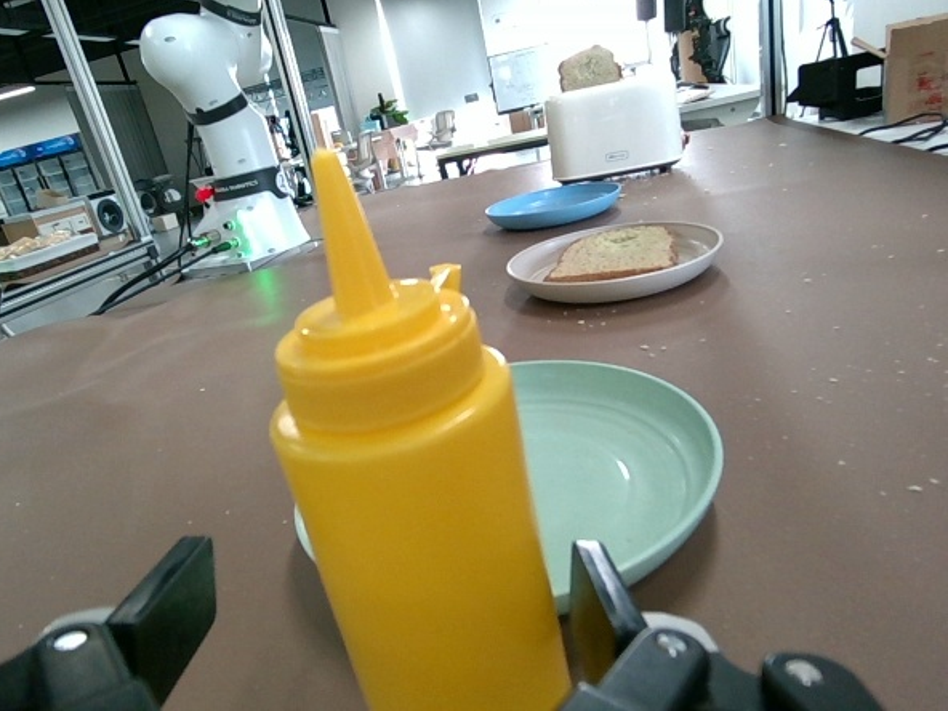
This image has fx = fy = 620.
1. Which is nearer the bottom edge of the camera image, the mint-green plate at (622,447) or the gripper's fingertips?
The gripper's fingertips
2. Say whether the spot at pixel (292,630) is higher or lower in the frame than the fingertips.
Lower
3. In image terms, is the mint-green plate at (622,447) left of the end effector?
No
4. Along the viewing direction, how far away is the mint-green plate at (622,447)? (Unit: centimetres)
~31.2 cm
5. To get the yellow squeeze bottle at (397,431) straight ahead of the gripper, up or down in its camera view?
Up
